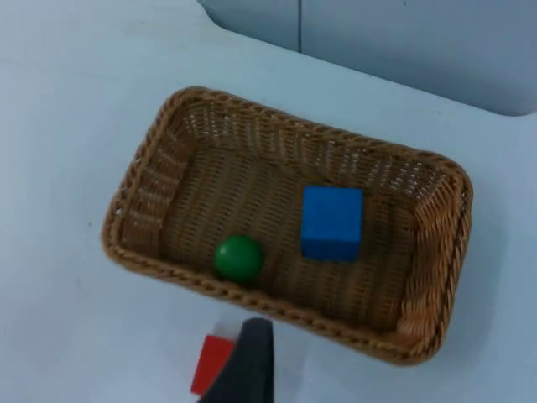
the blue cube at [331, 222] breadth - 1.9 inches
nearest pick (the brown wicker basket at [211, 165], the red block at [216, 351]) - the red block
